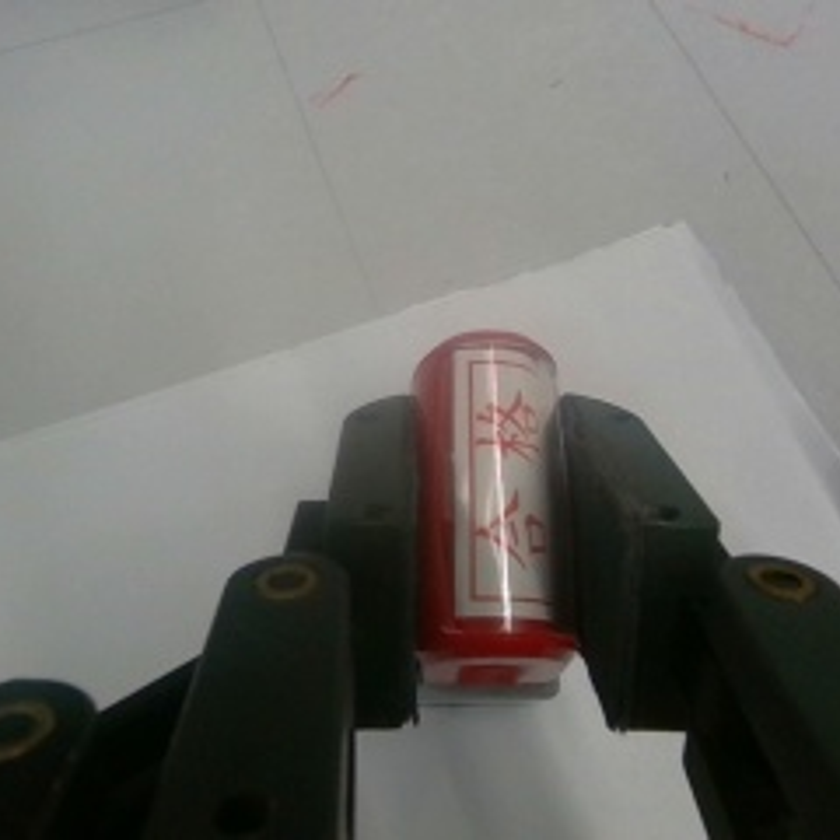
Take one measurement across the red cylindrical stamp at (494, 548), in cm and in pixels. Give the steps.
Physical size ≈ 4.6 cm
Endpoints: (488, 333), (498, 690)
Size in the image = sqrt((498 - 488)^2 + (690 - 333)^2) = 357 px
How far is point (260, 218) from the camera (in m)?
0.165
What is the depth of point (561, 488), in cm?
9.3
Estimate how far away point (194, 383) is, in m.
0.148
